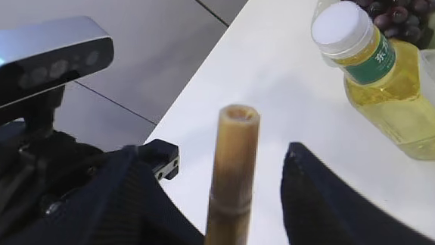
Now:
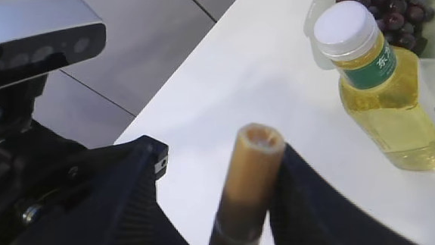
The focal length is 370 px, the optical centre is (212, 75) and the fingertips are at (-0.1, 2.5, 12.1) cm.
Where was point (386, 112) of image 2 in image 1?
[391, 105]
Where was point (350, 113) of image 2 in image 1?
[357, 108]
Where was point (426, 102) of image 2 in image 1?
[429, 92]
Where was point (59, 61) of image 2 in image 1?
[73, 74]
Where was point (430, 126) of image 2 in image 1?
out of view
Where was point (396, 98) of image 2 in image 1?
[398, 90]
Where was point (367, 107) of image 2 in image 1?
[372, 101]
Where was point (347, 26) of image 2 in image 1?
[343, 25]
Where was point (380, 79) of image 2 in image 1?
[380, 73]
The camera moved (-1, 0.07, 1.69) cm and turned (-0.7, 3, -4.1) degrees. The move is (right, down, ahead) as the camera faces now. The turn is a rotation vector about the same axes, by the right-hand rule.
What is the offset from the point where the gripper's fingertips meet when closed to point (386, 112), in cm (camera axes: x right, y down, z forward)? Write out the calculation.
In image 1: (391, 105)
Lens distortion: small
Without the rotation = (391, 105) rotated by (0.7, -3, 4.1) degrees = (365, 112)
Parallax in x = 365 - 386 = -21 px
Pixels from centre = 365 - 212 = 153 px
Depth = (focal length * move right - pixels from centre * move ahead) / parallax = (370 * (-1) - 153 * 1.69) / (-21) = (-370 - 258.57) / (-21) = -628.57 / (-21) = 29.9 cm
Right of the camera = (x - centre x) * depth / focal length = (386 - 212) * 29.9 / 370 = 14.1 cm
Down from the camera = (y - centre y) * depth / focal length = (112 - 75) * 29.9 / 370 = 3.0 cm
Offset = (right, down, depth) - fingertips = (14.1, 3.0, 29.9) - (-0.1, 2.5, 12.1) = (14.2, 0.5, 17.8) cm
Between the fingers? no
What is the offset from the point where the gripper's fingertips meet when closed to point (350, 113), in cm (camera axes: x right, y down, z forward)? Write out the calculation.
In image 1: (357, 108)
Lens distortion: small
Without the rotation = (357, 108) rotated by (0.7, -3, 4.1) degrees = (332, 112)
Parallax in x = 332 - 350 = -18 px
Pixels from centre = 332 - 212 = 120 px
Depth = (focal length * move right - pixels from centre * move ahead) / parallax = (370 * (-1) - 120 * 1.69) / (-18) = (-370 - 202.8) / (-18) = -572.8 / (-18) = 31.8 cm
Right of the camera = (x - centre x) * depth / focal length = (350 - 212) * 31.8 / 370 = 11.9 cm
Down from the camera = (y - centre y) * depth / focal length = (113 - 75) * 31.8 / 370 = 3.3 cm
Offset = (right, down, depth) - fingertips = (11.9, 3.3, 31.8) - (-0.1, 2.5, 12.1) = (12.0, 0.8, 19.7) cm
Between the fingers? no
